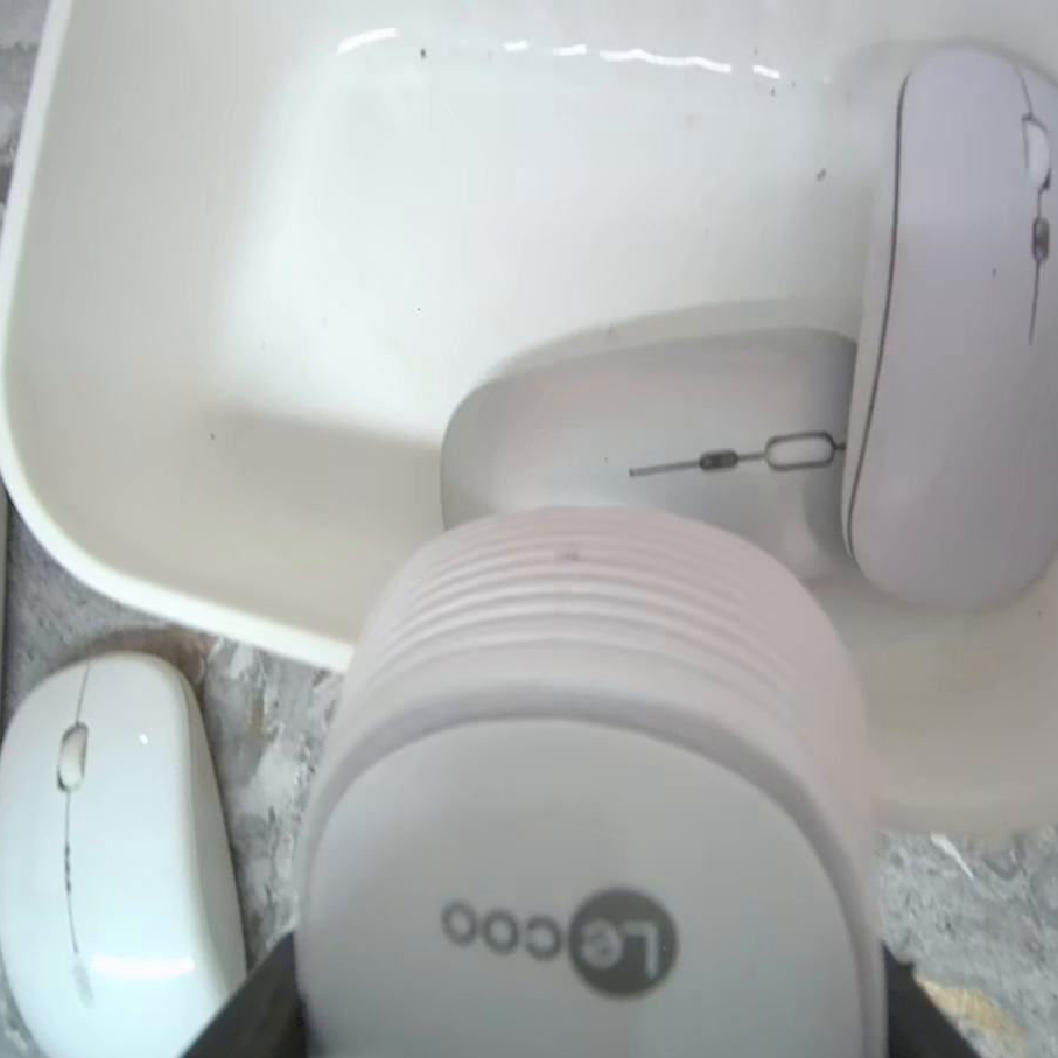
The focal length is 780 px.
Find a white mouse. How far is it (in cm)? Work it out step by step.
Position in the image: (981, 373)
Opposite edges: (951, 609), (1019, 64)
Apparent span = √((1019 - 951)² + (609 - 64)²) = 549 px
Physical span ≈ 11.4 cm
Distance from the camera = focal length · physical span / apparent span = 780 · 11.4 / 549 = 16.2 cm
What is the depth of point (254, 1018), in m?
0.076
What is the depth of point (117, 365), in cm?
20.0
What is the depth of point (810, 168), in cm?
20.1
